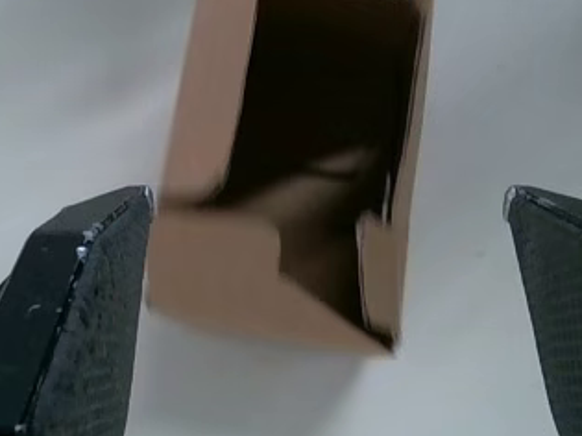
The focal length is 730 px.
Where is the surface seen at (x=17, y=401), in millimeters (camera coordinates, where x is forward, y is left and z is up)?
(58, 22, -14)

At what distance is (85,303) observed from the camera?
2.73 inches

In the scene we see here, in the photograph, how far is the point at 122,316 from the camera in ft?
0.269

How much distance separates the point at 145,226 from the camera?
0.096 metres

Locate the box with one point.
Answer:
(291, 265)

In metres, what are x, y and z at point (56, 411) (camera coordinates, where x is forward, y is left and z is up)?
(0.062, 0.020, -0.016)

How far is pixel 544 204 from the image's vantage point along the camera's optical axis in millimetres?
92

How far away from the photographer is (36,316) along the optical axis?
0.064 metres

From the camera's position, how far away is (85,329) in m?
0.069

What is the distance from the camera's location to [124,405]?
0.273ft

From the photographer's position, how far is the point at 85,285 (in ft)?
0.228
